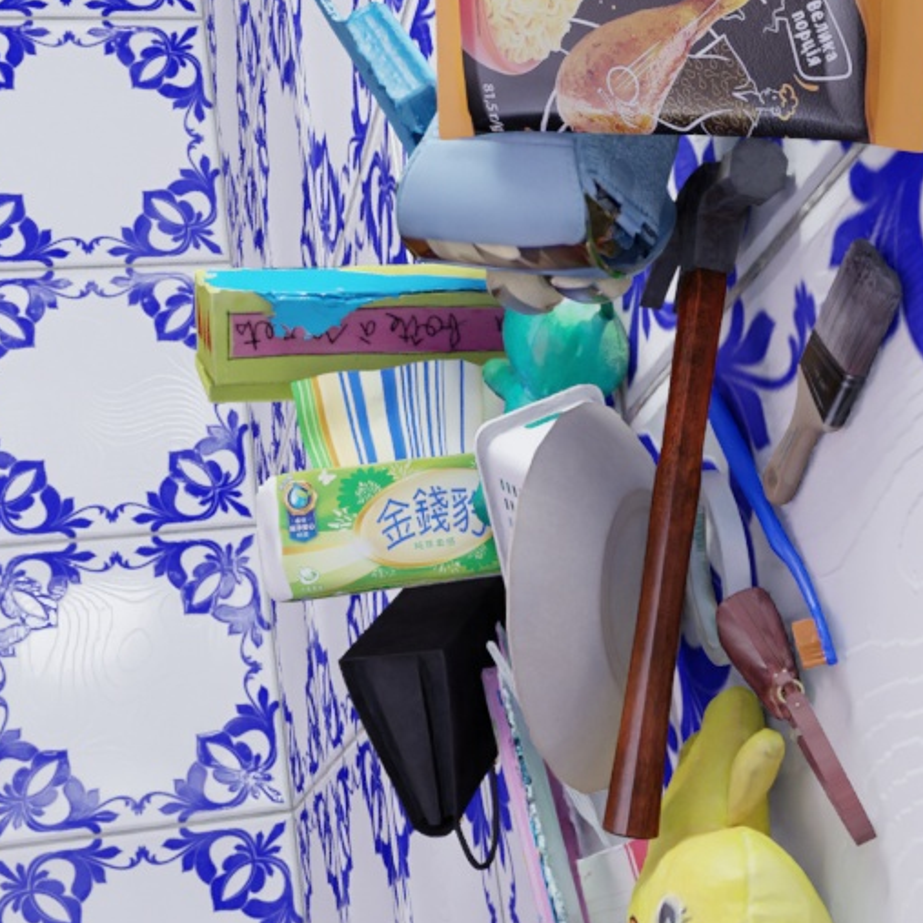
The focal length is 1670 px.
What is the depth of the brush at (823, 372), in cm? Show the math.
Edge pixels: (883, 256), (767, 500)
Physical size across the line of sight ~ 11.0 cm
Size in pixels = sqrt((883 - 767)**2 + (500 - 256)**2) = 270 px
Distance from the camera = focal length * physical size / size in pixels = 1670 * 11.0 / 270 = 68.0 cm
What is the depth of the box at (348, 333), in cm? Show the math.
Edge pixels: (196, 337), (501, 327)
Physical size across the line of sight ~ 20.5 cm
Size in pixels = sqrt((501 - 196)**2 + (337 - 327)**2) = 305 px
Distance from the camera = focal length * physical size / size in pixels = 1670 * 20.5 / 305 = 112.2 cm
